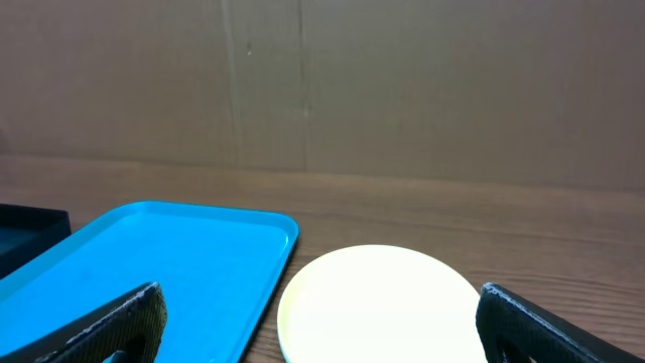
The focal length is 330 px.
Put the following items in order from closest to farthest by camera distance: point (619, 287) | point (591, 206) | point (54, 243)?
point (619, 287) → point (54, 243) → point (591, 206)

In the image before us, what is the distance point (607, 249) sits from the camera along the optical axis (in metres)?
0.409

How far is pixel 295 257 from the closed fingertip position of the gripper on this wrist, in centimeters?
31.6

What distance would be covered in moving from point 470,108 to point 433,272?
33.2cm

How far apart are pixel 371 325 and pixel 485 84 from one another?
0.431m

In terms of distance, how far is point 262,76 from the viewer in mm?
600

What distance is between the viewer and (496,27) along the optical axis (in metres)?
0.495

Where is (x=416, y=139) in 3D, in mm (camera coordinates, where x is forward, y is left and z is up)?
(589, -175, 73)

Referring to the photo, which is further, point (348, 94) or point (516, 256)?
point (348, 94)

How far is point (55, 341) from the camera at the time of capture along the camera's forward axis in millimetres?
61

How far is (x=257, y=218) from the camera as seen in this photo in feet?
1.544

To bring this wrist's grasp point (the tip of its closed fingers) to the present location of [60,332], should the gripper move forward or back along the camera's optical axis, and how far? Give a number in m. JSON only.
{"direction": "back", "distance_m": 0.031}

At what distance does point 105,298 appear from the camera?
341 mm

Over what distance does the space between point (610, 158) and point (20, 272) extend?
848 millimetres

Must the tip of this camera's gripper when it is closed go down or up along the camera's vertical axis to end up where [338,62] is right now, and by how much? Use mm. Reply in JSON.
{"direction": "up", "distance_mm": 239}

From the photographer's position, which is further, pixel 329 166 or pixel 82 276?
pixel 329 166

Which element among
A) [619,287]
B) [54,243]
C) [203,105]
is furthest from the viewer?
[203,105]

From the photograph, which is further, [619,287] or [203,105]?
[203,105]

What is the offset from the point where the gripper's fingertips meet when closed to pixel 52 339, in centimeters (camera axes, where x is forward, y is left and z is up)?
(-3.4, 5.0, 0.5)

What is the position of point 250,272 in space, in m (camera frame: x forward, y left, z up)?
(0.376, 0.080, -0.106)

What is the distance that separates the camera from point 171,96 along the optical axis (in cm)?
65.6

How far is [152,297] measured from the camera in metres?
0.088

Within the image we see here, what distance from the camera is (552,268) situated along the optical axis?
0.377 meters

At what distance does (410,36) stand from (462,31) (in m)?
0.078

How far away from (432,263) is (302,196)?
26.5 cm

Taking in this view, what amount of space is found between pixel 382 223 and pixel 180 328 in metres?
0.289

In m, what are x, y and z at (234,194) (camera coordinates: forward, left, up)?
(0.566, 0.147, -0.024)
